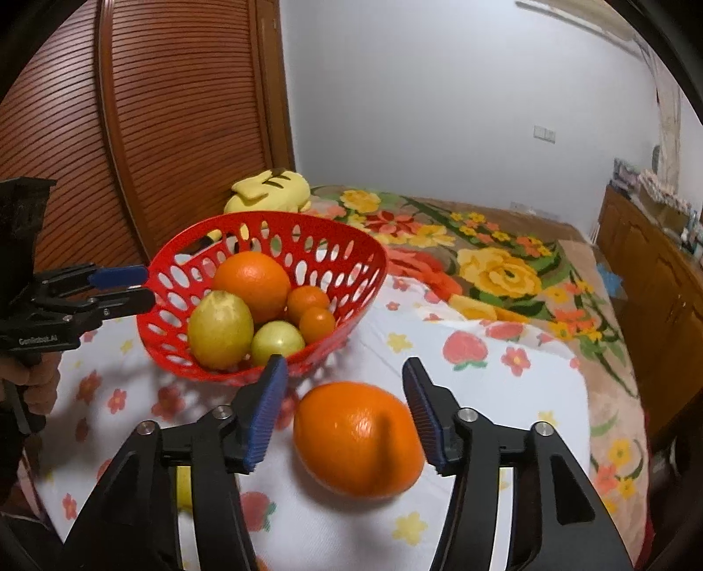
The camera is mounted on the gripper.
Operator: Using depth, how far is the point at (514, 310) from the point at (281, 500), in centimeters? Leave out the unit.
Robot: 72.5
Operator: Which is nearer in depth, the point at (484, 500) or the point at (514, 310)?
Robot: point at (484, 500)
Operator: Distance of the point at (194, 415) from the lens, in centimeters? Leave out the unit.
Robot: 21.0
